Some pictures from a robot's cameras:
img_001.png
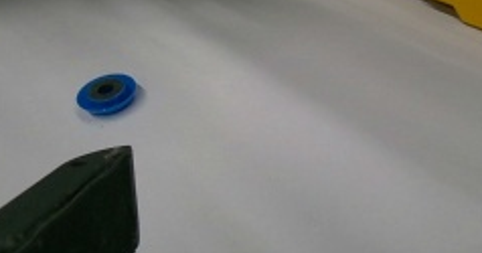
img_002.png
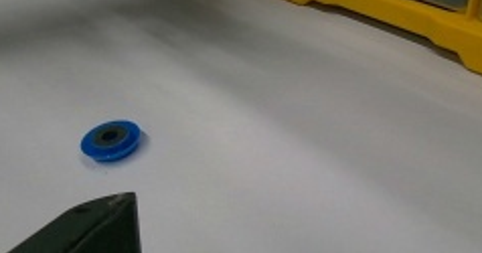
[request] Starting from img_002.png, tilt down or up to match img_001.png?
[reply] Down
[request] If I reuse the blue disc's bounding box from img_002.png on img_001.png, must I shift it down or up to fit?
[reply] Up
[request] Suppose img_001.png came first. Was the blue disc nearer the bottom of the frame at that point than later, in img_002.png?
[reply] No
